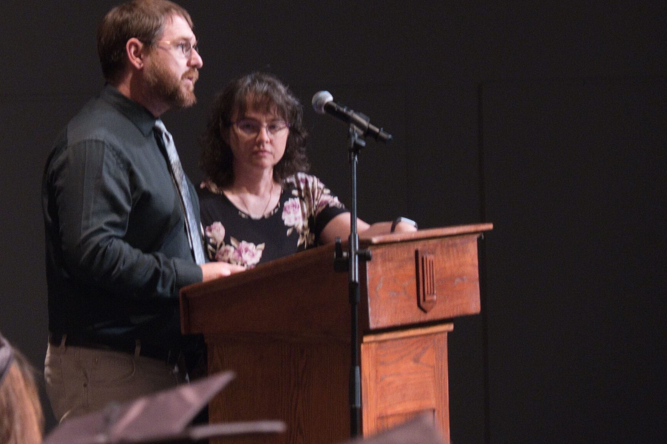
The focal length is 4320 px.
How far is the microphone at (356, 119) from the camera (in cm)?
901.0
